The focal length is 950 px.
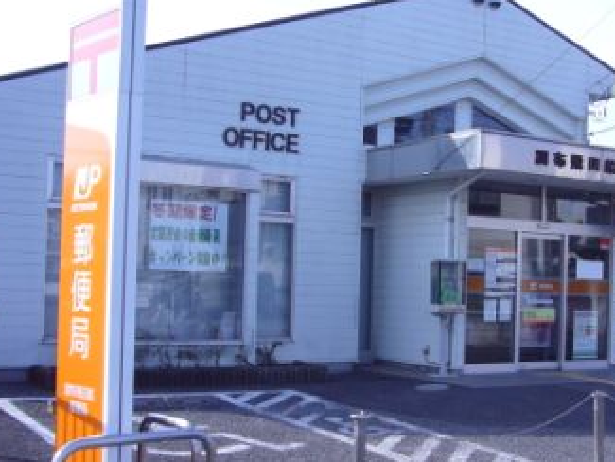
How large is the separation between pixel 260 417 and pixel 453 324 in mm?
4575

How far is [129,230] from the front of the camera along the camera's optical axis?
631 cm

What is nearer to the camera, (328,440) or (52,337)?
(328,440)

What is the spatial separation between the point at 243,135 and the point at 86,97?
8525mm

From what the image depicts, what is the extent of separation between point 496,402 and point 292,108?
5.94 meters

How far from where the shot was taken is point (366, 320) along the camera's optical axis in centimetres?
1693

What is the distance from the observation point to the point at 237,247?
585 inches

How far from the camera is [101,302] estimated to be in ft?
20.8

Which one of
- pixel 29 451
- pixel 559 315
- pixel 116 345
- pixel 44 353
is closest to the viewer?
pixel 116 345

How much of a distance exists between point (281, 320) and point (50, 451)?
6.57m

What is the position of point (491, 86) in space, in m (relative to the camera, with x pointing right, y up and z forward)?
(3.52, 2.78, 18.15)

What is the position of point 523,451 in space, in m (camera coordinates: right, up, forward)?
(2.34, -2.40, 10.11)

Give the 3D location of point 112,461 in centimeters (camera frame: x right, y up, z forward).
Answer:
(-124, -147, 619)

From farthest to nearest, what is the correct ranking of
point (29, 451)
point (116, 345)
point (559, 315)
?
1. point (559, 315)
2. point (29, 451)
3. point (116, 345)

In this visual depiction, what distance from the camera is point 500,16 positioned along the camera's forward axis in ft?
59.9

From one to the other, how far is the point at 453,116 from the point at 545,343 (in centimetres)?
463

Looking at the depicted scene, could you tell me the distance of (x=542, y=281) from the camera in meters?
16.1

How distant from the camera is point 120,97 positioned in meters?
6.32

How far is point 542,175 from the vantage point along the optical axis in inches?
579

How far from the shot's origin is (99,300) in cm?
637

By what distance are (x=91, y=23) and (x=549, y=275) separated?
36.8ft

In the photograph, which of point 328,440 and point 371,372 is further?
point 371,372

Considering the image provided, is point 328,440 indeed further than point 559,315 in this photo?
No
